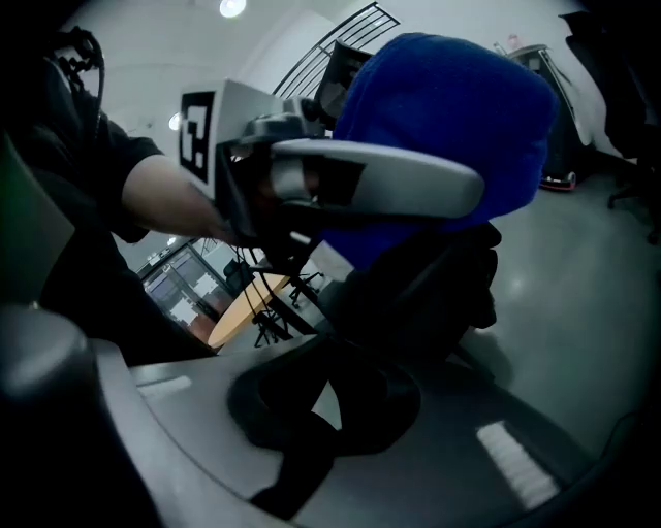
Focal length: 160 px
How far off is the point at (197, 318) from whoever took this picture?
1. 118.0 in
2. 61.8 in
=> 1
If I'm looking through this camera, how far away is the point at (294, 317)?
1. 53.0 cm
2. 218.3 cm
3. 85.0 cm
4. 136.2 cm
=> 3
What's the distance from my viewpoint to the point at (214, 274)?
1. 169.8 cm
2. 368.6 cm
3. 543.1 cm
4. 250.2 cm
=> 2
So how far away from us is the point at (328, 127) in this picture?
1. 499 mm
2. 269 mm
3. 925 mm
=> 1
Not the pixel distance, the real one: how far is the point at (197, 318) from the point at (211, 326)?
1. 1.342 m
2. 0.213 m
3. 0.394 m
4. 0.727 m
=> 3
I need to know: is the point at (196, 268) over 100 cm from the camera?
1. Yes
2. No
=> 1
